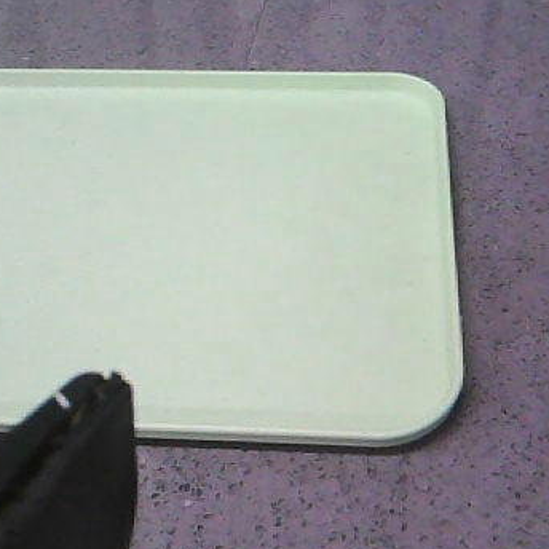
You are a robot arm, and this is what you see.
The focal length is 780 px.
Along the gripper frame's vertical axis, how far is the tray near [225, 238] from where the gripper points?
80 mm down

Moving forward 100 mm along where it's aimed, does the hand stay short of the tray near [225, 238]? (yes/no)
yes

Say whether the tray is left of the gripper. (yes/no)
yes

